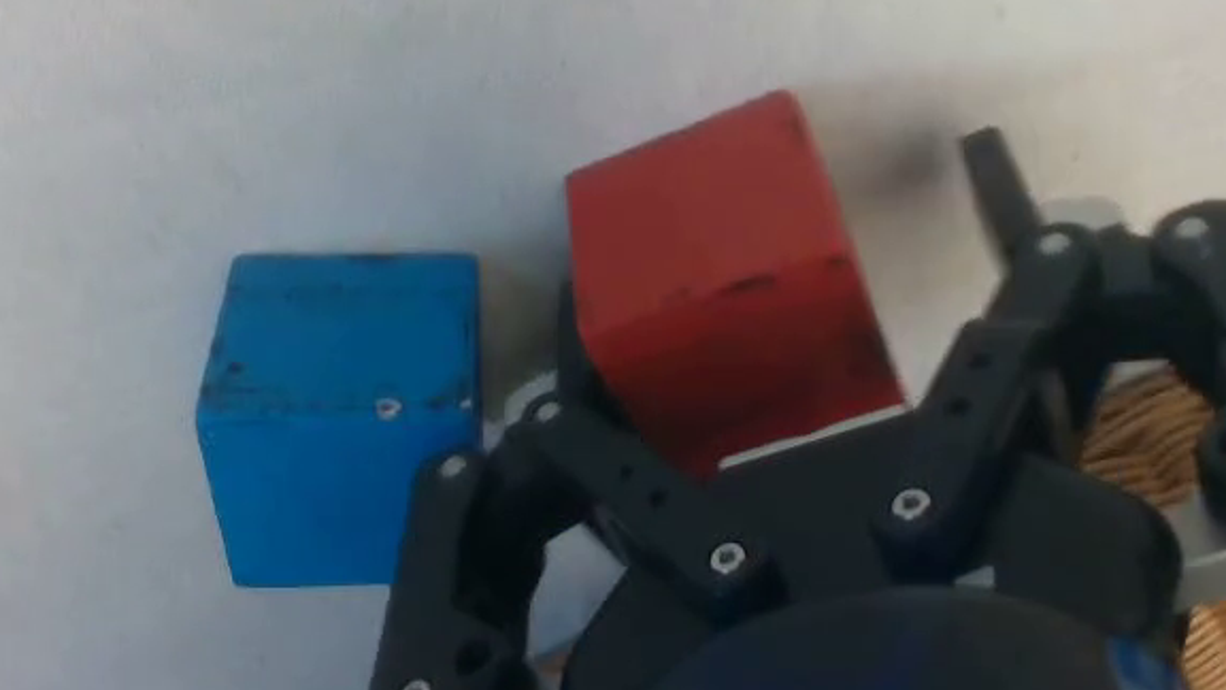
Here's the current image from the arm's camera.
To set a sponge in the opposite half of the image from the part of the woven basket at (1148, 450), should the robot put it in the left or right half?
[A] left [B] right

[A]

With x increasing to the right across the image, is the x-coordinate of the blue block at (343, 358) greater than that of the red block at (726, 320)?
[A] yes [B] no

[B]

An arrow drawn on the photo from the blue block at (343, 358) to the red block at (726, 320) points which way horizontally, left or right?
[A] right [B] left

[A]

